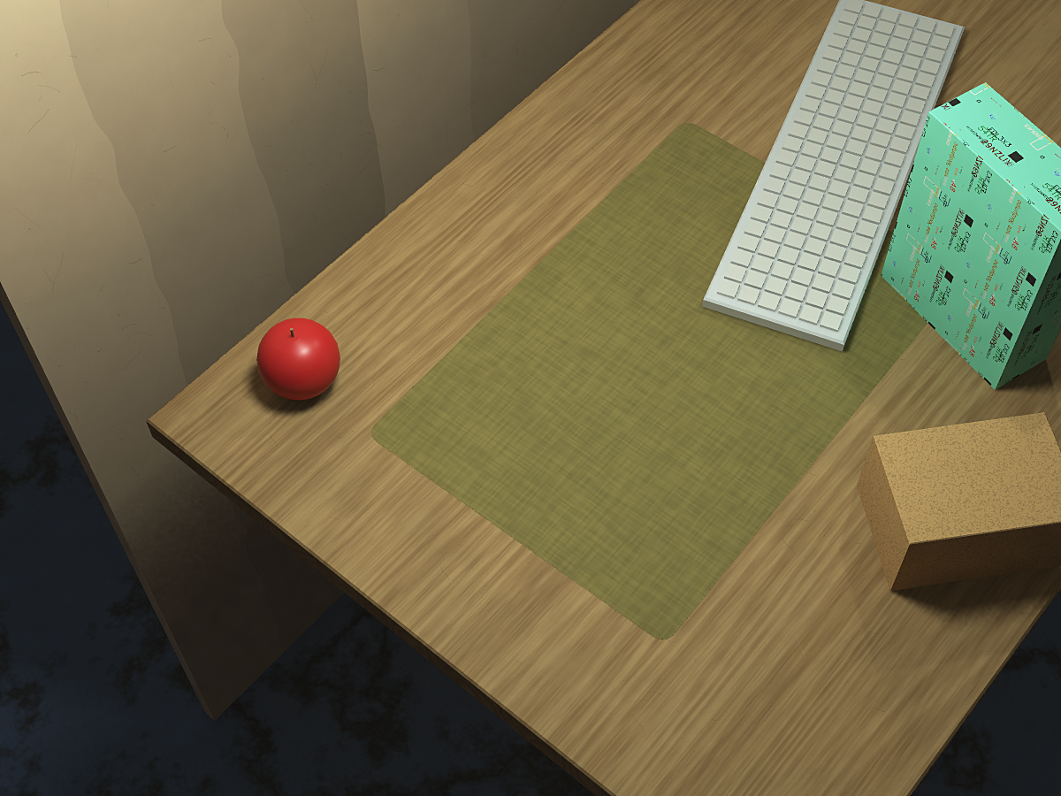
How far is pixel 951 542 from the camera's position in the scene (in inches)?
44.53

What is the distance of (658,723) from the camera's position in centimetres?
112.8

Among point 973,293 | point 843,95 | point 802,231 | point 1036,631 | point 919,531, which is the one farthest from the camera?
point 1036,631

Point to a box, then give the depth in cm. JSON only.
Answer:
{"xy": [964, 501], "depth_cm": 114.2}

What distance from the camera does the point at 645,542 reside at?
1.21 meters

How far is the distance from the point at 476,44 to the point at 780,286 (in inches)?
20.12

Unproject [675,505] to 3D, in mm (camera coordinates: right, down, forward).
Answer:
(119, 88, 1233)

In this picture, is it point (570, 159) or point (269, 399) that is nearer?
point (269, 399)

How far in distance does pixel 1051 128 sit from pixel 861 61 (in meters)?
0.20

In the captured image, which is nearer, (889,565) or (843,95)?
(889,565)

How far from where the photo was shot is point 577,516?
122.8 cm

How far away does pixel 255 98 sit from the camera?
4.596 feet

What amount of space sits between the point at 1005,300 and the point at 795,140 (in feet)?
1.00

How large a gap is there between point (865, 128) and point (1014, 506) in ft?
1.51

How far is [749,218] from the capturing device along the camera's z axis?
1.39m

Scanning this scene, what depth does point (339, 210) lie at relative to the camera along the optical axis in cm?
161.8

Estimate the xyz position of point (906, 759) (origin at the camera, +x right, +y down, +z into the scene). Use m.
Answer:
(0.279, 0.268, 1.110)

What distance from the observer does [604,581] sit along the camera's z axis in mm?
1194
